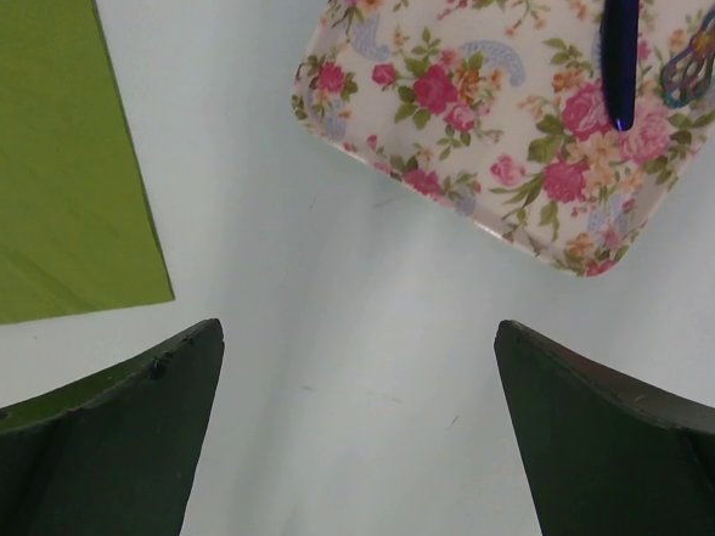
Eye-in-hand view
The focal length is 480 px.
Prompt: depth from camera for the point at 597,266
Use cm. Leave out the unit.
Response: 27.4

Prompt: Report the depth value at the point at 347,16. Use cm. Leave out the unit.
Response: 26.6

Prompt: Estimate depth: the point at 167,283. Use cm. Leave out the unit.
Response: 32.3

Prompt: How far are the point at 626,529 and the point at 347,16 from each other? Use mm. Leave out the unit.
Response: 268

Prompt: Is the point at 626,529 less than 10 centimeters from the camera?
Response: Yes

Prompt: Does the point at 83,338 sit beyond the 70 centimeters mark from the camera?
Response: No

